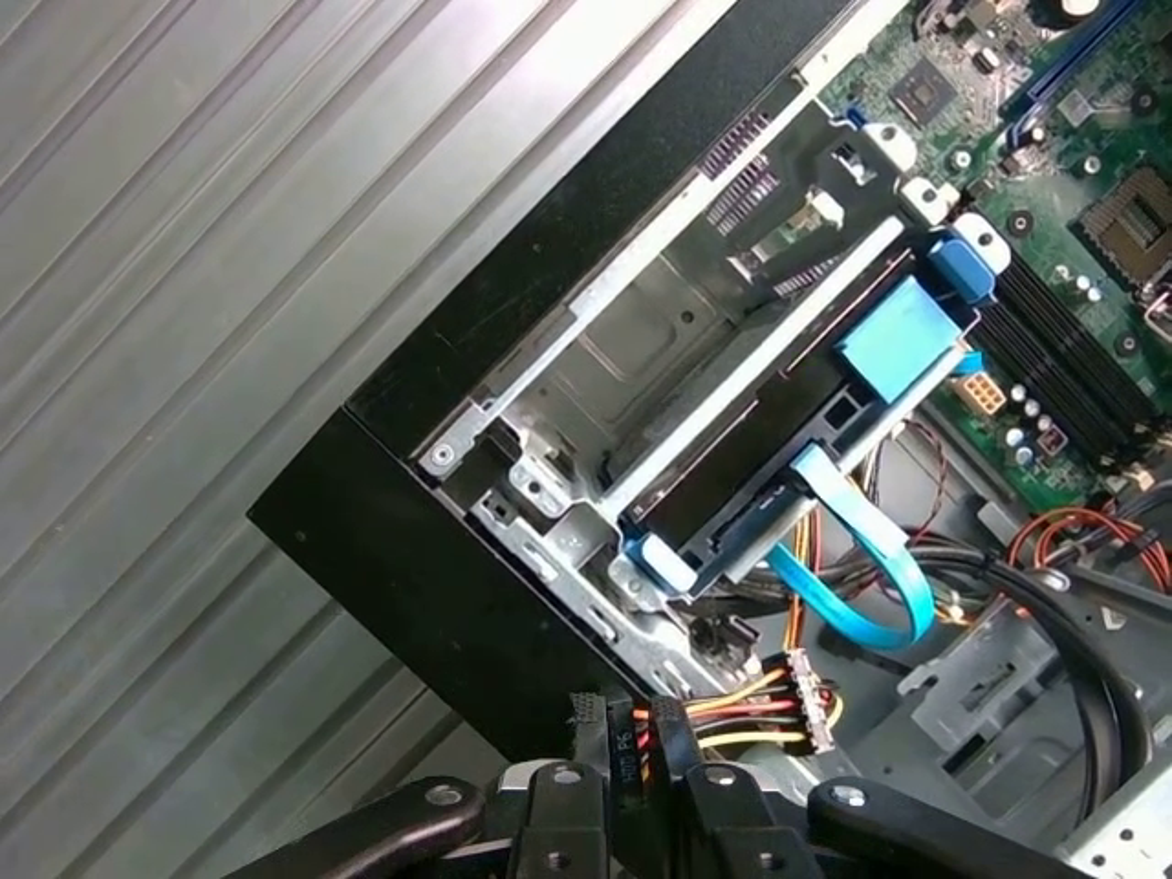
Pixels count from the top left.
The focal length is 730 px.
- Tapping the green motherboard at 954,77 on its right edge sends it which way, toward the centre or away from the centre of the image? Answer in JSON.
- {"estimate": "toward the centre"}
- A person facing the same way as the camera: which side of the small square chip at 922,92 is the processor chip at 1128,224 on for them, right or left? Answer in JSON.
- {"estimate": "right"}
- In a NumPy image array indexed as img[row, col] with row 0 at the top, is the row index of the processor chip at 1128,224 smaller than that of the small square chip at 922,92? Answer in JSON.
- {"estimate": "no"}
